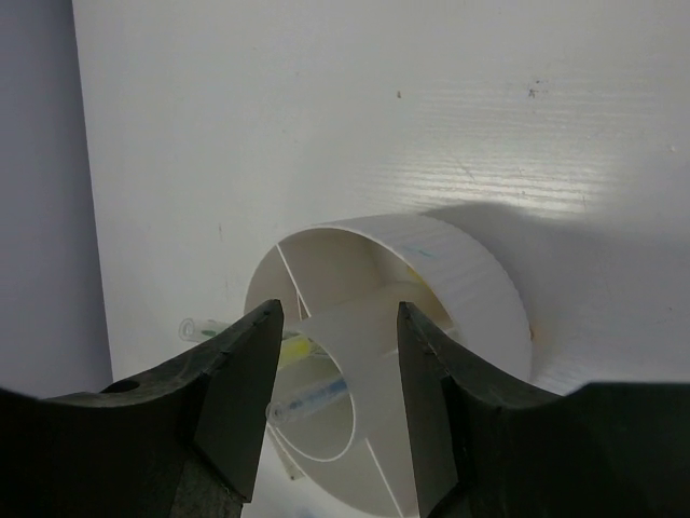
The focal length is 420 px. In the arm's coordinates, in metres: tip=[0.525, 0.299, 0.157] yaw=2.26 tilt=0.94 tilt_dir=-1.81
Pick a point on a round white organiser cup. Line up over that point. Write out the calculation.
Round white organiser cup: pixel (341, 275)
Spot straight below the gripper: (487, 261)
Offset right in the image: about -0.049 m
Offset up in the image: about -0.005 m
Image right, in the arm's axes = (cos(yaw), sin(yaw)) = (cos(2.26), sin(2.26)) = (-0.636, 0.772)
Image up, in the arm's axes = (-sin(yaw), cos(yaw)) = (-0.772, -0.636)
Move = offset right * image right + offset up * image up = -0.049 * (-0.636, 0.772) + (-0.005) * (-0.772, -0.636) = (0.035, -0.035) m
Goal = tip + move = (0.525, 0.299) + (0.035, -0.035) = (0.560, 0.264) m
Distance to move = sqrt(0.035^2 + (-0.035)^2) = 0.049 m
Lined up already (within 0.02 m)? 0.049 >= 0.02, so no
